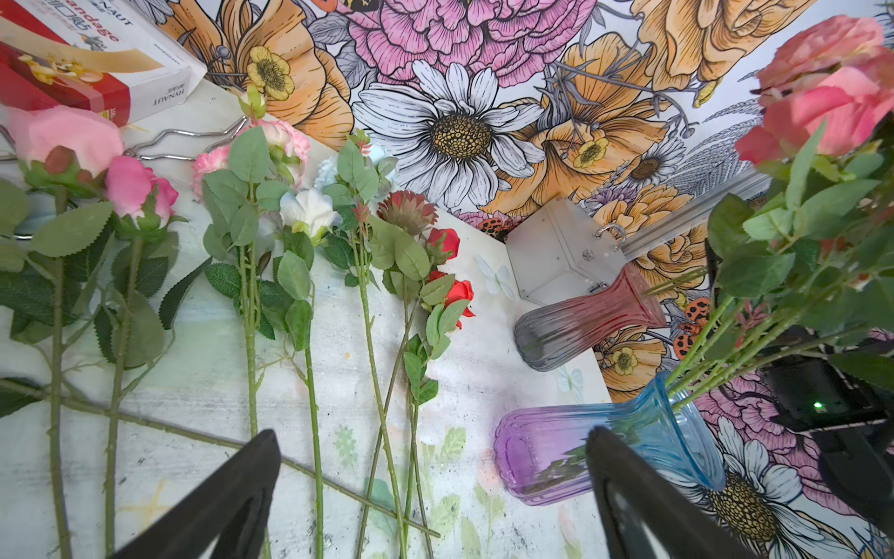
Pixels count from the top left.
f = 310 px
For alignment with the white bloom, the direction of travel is left.
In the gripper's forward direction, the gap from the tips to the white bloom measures 27 centimetres.
